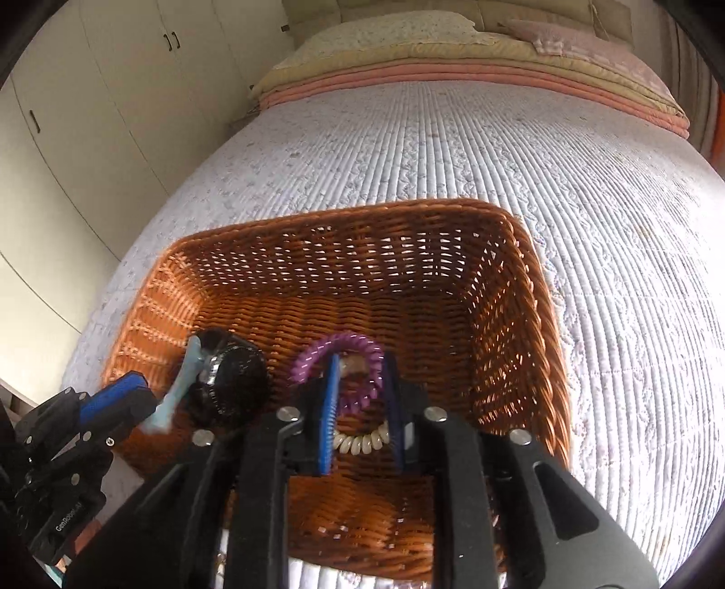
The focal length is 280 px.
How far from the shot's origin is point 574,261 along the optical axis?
190 millimetres

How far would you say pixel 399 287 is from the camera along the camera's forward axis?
19.5cm

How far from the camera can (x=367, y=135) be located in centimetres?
41.2

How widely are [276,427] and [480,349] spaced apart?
0.123m

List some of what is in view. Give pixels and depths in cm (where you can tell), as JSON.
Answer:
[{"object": "purple coil hair tie", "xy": [317, 354]}, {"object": "cream coil tie", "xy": [363, 442]}, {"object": "clip", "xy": [181, 385], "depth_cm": 13.8}]

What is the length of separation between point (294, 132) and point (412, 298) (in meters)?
0.507

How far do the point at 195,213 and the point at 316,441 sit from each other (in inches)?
17.24

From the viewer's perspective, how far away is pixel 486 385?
13.4 cm

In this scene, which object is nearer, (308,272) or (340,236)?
(340,236)

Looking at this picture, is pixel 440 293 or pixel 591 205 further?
pixel 591 205

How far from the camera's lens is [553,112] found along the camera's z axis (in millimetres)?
408

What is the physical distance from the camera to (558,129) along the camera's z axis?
1.147ft

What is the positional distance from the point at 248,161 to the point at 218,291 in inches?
13.70

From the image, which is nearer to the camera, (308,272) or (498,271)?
(498,271)

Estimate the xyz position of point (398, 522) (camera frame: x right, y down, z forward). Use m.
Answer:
(0.017, 0.103, 0.094)

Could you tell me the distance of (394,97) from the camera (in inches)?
21.72

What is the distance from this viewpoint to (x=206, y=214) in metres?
0.367

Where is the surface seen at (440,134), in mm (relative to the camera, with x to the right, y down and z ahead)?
(122, -248, 370)
